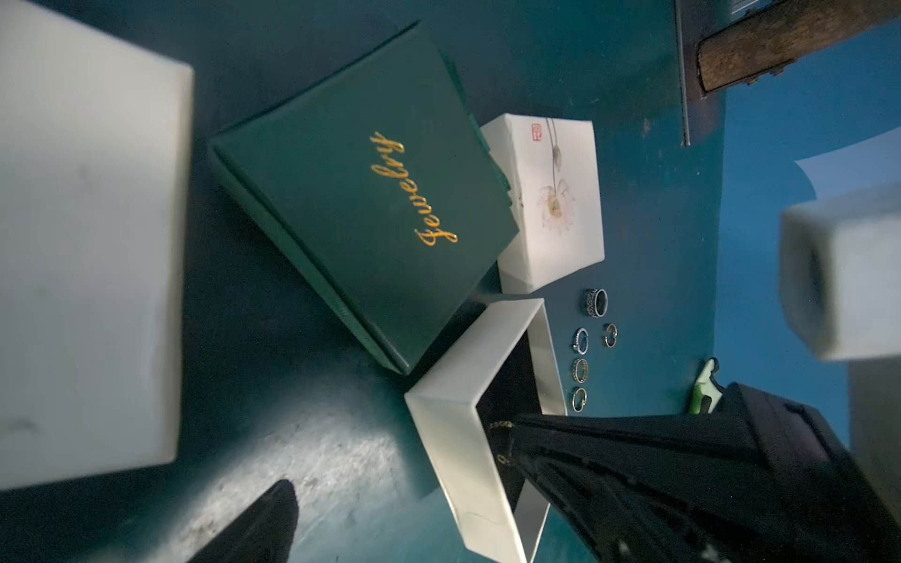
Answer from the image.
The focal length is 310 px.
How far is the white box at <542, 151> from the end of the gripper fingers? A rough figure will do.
15 cm.
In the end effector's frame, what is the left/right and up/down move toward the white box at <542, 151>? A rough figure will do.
5 cm right, 8 cm up.
